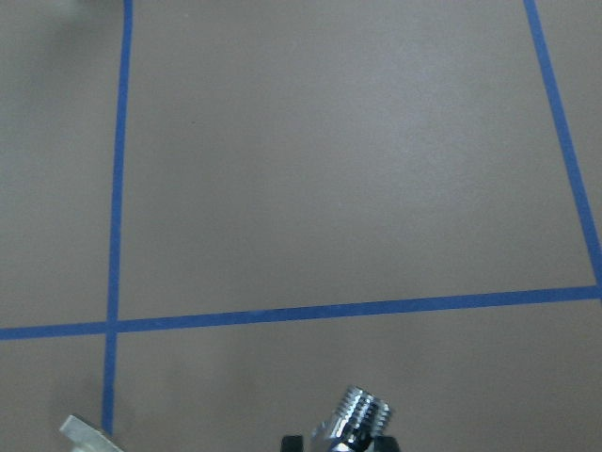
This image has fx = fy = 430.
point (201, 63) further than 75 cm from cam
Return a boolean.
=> False
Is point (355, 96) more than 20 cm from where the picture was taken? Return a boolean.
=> True
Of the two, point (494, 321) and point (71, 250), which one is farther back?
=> Point (71, 250) is the farther one.
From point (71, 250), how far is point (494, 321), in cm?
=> roughly 36.4 cm
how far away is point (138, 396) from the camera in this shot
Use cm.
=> Around 34.8 cm.
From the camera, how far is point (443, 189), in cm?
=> 36.4 cm from the camera.
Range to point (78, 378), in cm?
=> About 35.9 cm.
